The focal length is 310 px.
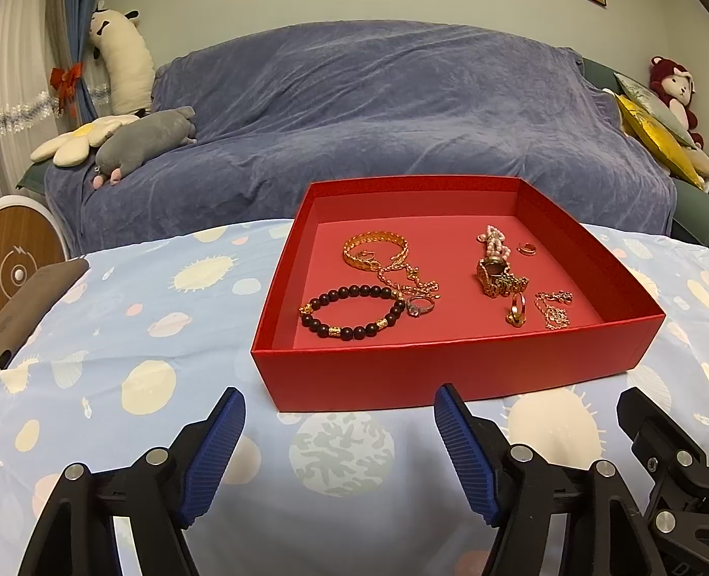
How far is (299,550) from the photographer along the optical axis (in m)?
0.10

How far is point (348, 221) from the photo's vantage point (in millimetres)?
346

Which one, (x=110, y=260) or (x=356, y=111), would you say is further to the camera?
(x=356, y=111)

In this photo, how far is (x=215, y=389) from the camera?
17.3cm

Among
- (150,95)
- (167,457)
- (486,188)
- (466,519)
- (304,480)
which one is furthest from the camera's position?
(150,95)

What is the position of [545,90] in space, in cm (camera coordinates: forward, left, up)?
(94.4, -79.6, 83.4)

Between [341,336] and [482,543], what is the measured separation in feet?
0.48

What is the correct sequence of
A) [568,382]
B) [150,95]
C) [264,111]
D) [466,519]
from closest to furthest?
[466,519], [568,382], [264,111], [150,95]

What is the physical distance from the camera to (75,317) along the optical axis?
0.792ft

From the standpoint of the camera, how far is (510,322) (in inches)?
8.00

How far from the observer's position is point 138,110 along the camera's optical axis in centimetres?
117.6

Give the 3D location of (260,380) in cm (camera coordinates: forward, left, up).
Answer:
(17.9, 5.7, -5.6)

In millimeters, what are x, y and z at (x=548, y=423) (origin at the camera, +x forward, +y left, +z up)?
(140, -109, -72)

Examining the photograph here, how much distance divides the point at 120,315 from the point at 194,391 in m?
0.14

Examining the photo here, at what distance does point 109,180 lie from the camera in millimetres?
823

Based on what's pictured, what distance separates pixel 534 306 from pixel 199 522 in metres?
0.26

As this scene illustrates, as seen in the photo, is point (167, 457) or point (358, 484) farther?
point (358, 484)

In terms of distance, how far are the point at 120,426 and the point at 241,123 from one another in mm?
1189

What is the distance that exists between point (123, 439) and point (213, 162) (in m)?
0.80

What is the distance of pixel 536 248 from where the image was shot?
0.918 ft

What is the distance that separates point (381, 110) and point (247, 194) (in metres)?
0.56

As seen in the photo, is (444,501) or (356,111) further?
(356,111)

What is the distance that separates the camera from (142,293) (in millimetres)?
266
